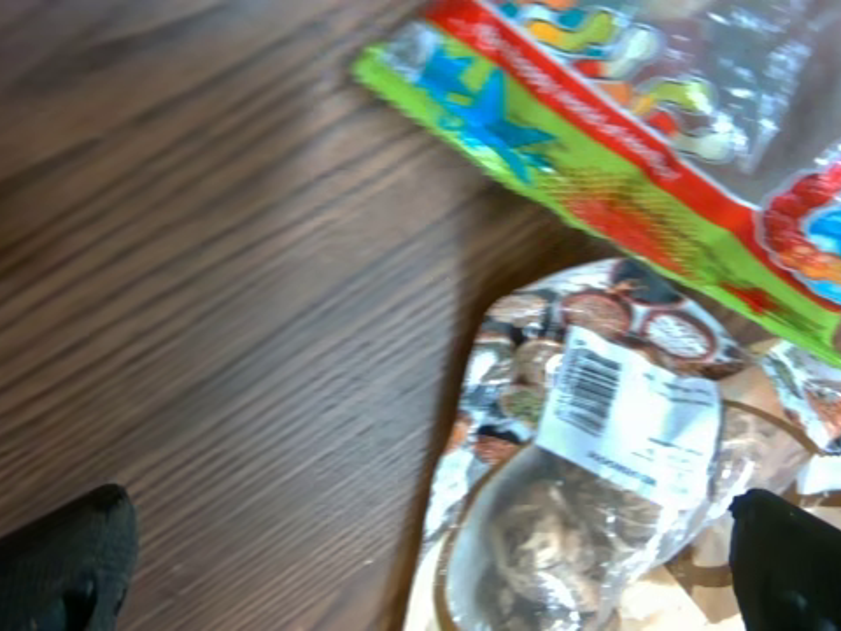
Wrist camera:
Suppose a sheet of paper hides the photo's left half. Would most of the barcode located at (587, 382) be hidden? no
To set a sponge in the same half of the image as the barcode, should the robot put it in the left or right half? right
